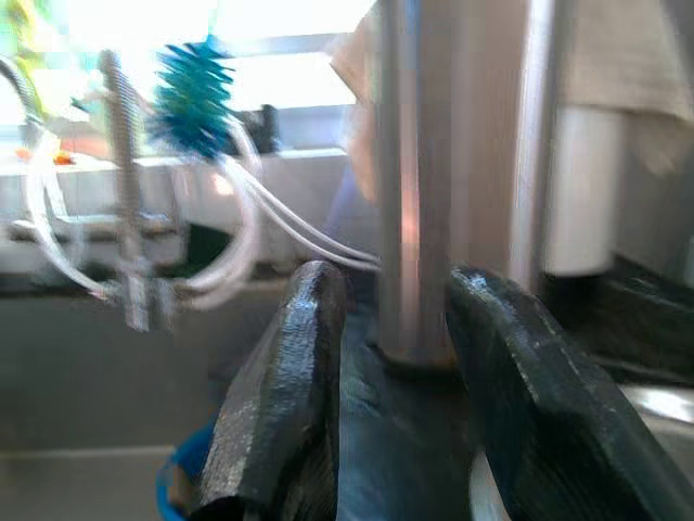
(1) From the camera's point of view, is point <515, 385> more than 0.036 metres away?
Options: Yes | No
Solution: Yes
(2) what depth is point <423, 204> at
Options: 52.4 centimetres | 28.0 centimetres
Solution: 28.0 centimetres
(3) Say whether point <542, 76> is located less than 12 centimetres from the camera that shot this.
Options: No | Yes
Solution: No
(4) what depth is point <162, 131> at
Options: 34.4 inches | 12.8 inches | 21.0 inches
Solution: 12.8 inches
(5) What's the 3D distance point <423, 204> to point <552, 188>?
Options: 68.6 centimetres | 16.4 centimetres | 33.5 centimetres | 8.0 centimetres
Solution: 8.0 centimetres
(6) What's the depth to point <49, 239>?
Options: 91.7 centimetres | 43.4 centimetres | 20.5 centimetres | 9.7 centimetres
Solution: 43.4 centimetres
